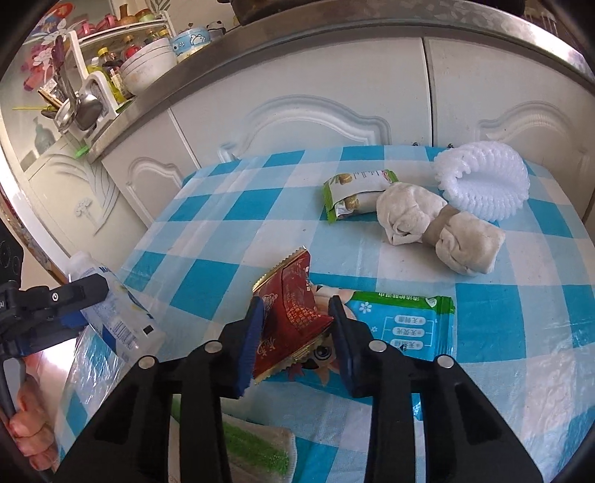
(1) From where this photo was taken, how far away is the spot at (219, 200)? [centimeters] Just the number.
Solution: 28.6
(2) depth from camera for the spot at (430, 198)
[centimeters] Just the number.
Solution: 13.9
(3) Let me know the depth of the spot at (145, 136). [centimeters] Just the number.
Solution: 37.1
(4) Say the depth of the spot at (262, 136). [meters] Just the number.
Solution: 0.327
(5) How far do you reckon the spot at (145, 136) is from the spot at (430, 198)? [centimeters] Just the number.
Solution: 52.5
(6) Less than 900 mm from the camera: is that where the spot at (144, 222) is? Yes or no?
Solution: Yes.
